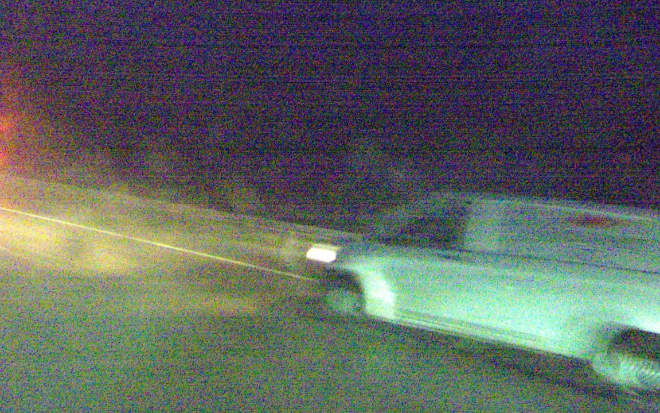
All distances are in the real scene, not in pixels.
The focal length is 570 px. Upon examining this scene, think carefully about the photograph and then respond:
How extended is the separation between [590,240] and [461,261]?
1.38 meters

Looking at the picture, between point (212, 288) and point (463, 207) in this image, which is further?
point (212, 288)

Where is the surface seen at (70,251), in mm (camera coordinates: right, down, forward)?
(-4780, 794, 10761)

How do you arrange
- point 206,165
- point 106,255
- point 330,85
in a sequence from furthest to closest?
point 206,165 > point 330,85 > point 106,255

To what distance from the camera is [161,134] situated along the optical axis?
44.0m

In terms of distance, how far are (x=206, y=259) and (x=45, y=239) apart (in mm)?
3238

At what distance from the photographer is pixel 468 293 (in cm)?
621

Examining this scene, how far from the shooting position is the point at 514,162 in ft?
74.0

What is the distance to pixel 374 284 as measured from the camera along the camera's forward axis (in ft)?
22.0

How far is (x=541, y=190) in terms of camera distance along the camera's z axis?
5.95 m

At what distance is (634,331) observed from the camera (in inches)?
207

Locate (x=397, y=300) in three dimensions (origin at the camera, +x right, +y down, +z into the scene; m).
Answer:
(0.81, 1.06, 6.67)

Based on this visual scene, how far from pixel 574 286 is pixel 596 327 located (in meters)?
0.43

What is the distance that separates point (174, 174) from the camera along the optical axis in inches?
1381

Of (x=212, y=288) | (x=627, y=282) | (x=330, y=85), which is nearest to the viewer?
(x=627, y=282)

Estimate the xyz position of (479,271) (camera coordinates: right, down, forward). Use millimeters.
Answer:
(1652, 686, 6154)

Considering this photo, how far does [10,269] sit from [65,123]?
32462 millimetres

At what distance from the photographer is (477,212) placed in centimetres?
637

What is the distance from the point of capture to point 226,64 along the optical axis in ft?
122

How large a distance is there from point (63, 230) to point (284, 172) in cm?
1997

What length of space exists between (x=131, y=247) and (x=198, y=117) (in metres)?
43.3

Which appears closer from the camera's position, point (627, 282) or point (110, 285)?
point (627, 282)

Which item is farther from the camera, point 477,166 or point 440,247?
point 477,166
